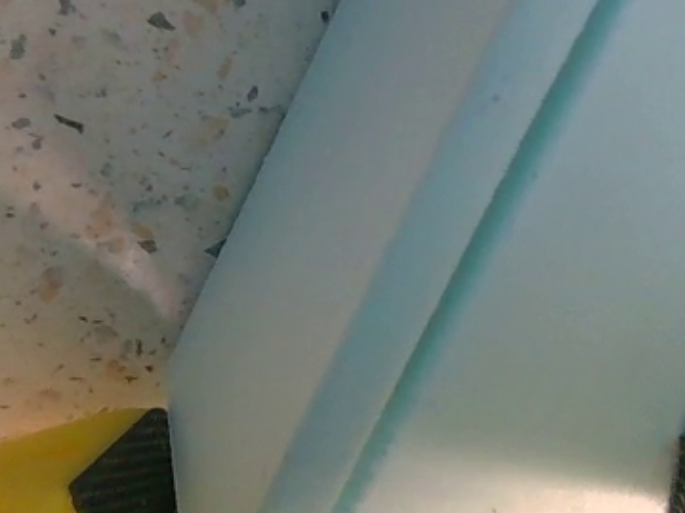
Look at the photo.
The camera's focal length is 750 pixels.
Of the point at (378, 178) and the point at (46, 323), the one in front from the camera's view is the point at (378, 178).
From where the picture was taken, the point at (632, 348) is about 3 in away.
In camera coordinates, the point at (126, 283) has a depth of 4 in.
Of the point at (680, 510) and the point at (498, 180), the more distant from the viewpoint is the point at (680, 510).
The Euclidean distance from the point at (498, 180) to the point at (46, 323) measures 2 in.
